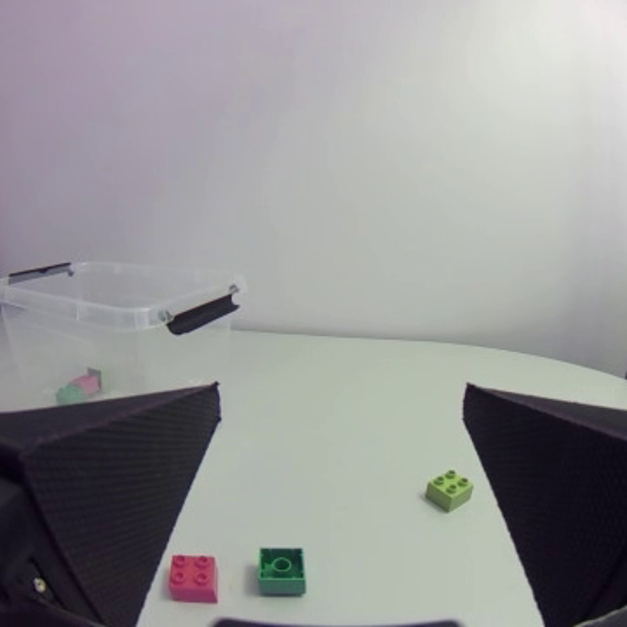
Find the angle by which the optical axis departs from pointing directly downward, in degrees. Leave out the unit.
75
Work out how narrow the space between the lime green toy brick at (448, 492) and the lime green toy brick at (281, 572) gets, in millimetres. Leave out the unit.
137
